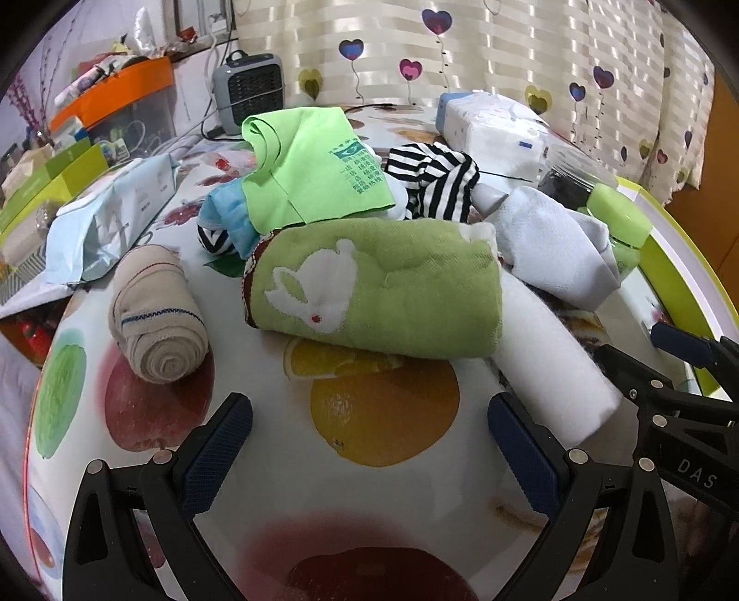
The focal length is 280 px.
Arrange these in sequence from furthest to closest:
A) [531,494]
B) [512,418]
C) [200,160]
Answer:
[200,160], [512,418], [531,494]

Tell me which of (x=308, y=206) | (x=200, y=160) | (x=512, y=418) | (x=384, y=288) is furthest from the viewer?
(x=200, y=160)

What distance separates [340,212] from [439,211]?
0.07 m

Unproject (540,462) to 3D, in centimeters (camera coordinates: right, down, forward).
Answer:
(5.1, 4.4, 6.5)

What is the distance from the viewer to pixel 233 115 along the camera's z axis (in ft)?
1.05

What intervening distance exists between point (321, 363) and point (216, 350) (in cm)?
5.6

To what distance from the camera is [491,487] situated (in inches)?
3.56

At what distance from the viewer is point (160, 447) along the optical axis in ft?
0.32

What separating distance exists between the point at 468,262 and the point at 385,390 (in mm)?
62

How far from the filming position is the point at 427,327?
0.11m

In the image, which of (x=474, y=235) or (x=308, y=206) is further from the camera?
(x=308, y=206)

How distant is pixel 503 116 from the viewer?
19.9 centimetres

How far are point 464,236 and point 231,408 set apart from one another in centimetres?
11.3

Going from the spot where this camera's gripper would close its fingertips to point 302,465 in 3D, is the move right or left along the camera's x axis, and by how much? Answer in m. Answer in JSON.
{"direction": "left", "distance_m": 0.026}

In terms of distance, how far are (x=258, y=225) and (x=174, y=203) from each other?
18.2 centimetres

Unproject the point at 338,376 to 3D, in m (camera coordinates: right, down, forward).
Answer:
(-0.013, 0.027, 0.122)

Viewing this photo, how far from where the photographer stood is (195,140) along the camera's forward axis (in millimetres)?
379

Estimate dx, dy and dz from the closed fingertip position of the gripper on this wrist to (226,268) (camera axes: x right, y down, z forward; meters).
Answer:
(-0.091, -0.064, 0.034)

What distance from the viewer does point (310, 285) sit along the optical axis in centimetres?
11.3

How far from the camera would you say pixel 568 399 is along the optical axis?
0.09 m

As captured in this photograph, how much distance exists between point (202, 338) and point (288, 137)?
126mm

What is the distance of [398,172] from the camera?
185 mm

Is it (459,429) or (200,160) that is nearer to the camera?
(459,429)

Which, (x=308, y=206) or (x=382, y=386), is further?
(x=308, y=206)

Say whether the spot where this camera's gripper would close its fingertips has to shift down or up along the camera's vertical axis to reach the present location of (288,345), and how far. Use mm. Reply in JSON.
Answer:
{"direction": "up", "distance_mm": 20}

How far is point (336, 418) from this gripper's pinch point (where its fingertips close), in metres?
0.03

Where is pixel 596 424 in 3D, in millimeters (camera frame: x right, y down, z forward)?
(89, 43, 78)
